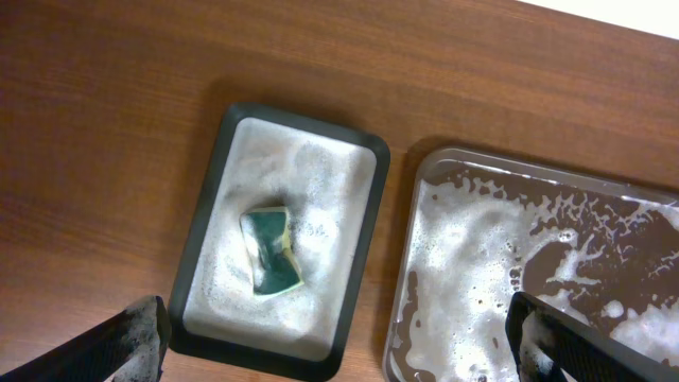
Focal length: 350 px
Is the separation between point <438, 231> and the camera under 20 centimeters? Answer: no
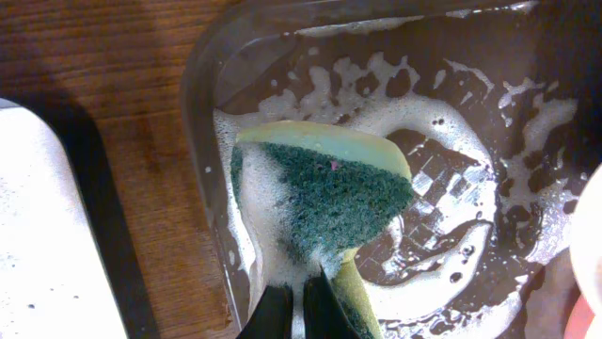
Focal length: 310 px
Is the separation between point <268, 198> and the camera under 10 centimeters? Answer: yes
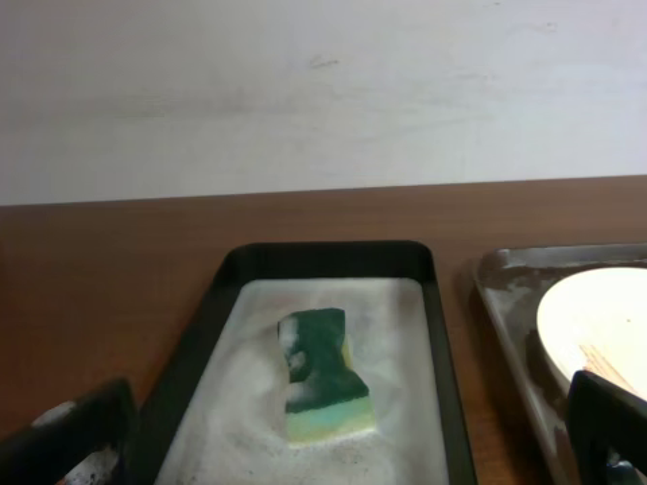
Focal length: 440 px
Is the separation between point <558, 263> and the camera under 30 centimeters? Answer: no
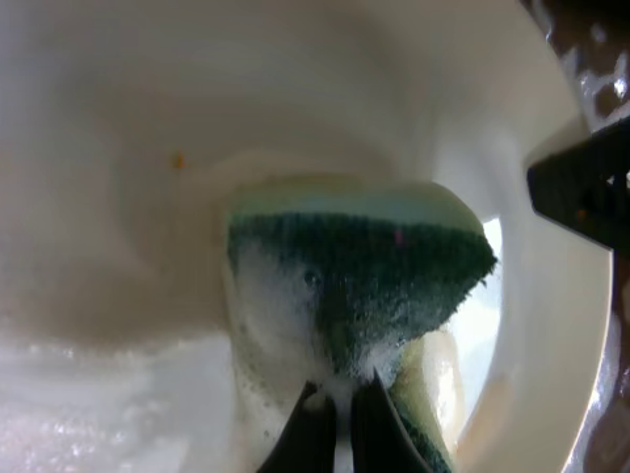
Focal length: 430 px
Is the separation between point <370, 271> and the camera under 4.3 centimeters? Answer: no
